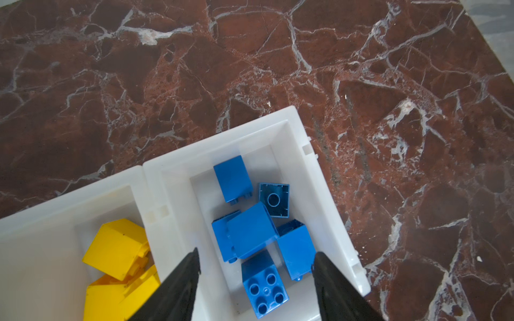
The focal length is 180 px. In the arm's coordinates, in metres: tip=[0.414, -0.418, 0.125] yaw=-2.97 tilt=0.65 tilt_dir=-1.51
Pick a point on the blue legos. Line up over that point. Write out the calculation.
Blue legos: at (252, 230)
Spot straight below the gripper: (247, 234)
Error right in the picture ~ 0.003 m
Error up in the picture ~ 0.002 m
Picture right, in the arm's axes = (cos(yaw), sin(yaw)) = (cos(-2.97), sin(-2.97)) = (-0.985, -0.171)
Picture up, in the arm's axes = (-sin(yaw), cos(yaw)) = (0.171, -0.985)
Move = error right * picture right + error up * picture up = 0.003 * (-0.985, -0.171) + 0.002 * (0.171, -0.985) = (-0.003, -0.002) m
Goal = tip + move = (0.414, -0.418) + (-0.003, -0.002) = (0.411, -0.420) m
Length of the move = sqrt((-0.003)**2 + (-0.002)**2) = 0.004 m
Lined up to begin with (within 0.02 m)? 0.004 < 0.02, so yes
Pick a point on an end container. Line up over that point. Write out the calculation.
End container: at (306, 172)
Spot straight below the gripper: (247, 234)
Error right in the picture ~ 0.044 m
Error up in the picture ~ 0.049 m
Picture right, in the arm's axes = (cos(yaw), sin(yaw)) = (cos(-2.97), sin(-2.97)) = (-0.985, -0.171)
Picture up, in the arm's axes = (-sin(yaw), cos(yaw)) = (0.171, -0.985)
Move = error right * picture right + error up * picture up = 0.044 * (-0.985, -0.171) + 0.049 * (0.171, -0.985) = (-0.035, -0.056) m
Goal = tip + move = (0.414, -0.418) + (-0.035, -0.056) = (0.379, -0.474) m
Length of the move = sqrt((-0.035)**2 + (-0.056)**2) = 0.066 m
Lined up to begin with (within 0.02 m)? 0.066 >= 0.02, so no
